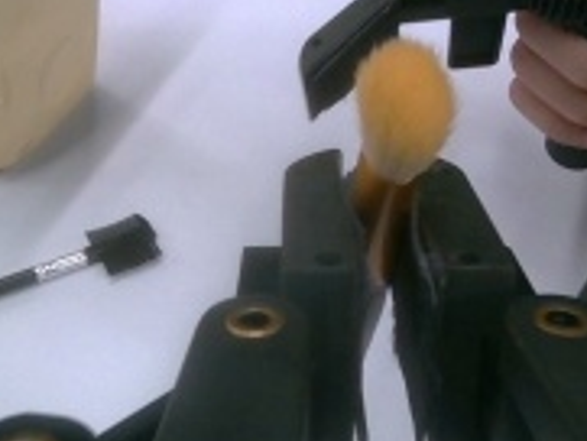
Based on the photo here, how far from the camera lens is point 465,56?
236 millimetres

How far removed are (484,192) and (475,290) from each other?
290 mm

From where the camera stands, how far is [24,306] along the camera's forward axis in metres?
0.265

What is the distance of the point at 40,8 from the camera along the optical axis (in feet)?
0.805

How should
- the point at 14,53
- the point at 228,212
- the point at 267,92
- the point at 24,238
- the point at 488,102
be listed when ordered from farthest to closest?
the point at 488,102
the point at 267,92
the point at 228,212
the point at 24,238
the point at 14,53

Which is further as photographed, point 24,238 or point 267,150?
point 267,150

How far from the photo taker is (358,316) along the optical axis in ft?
0.261

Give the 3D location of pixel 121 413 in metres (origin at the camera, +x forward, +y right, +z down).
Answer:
(0.252, -0.060, 0.067)

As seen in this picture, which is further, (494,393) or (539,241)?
(539,241)

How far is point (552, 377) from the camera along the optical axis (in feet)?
0.206

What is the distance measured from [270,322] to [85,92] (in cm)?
27.2

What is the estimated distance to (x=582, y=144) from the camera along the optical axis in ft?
0.817

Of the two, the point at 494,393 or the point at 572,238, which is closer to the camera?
the point at 494,393

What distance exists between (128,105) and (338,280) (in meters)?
0.277

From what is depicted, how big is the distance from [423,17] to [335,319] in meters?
0.154

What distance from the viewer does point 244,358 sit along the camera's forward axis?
0.218 ft

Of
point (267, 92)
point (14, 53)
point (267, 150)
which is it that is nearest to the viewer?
point (14, 53)

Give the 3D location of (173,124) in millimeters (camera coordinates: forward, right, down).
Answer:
(334, -57, -46)

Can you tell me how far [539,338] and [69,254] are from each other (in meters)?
0.239

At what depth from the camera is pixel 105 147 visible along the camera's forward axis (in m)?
0.316

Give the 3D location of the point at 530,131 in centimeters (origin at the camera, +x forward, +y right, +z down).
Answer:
(39.2, 13.4, -5.1)

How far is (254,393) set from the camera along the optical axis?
0.204 ft

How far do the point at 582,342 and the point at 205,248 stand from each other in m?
0.240
